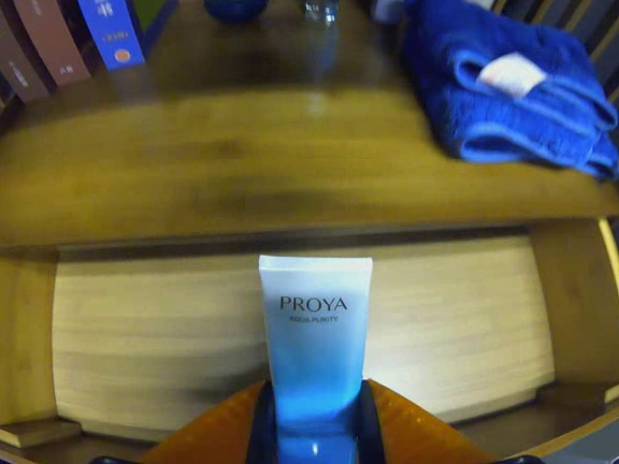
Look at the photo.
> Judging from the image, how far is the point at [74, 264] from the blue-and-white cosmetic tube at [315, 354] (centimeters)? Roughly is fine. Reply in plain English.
Straight-line distance, the point at [74, 264] to the blue-and-white cosmetic tube at [315, 354]: 30 centimetres.
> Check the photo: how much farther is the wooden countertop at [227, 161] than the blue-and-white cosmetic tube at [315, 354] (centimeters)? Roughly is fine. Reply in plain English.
Subtracting the depth of the blue-and-white cosmetic tube at [315, 354] from that of the wooden countertop at [227, 161] gives 9 centimetres.
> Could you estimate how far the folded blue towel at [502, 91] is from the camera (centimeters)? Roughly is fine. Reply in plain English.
The depth of the folded blue towel at [502, 91] is 17 centimetres.
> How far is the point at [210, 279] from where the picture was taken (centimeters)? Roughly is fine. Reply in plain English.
The point at [210, 279] is at a depth of 30 centimetres.
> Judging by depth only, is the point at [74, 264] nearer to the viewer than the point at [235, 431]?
No
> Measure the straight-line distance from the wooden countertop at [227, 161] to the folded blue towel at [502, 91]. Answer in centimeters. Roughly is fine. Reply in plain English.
distance from the wooden countertop at [227, 161] to the folded blue towel at [502, 91] is roughly 17 centimetres
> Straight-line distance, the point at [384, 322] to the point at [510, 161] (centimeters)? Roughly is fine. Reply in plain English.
The point at [384, 322] and the point at [510, 161] sit about 18 centimetres from each other.
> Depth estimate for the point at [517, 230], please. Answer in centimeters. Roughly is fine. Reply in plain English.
As far as I can tell, the point at [517, 230] is 32 centimetres from the camera.
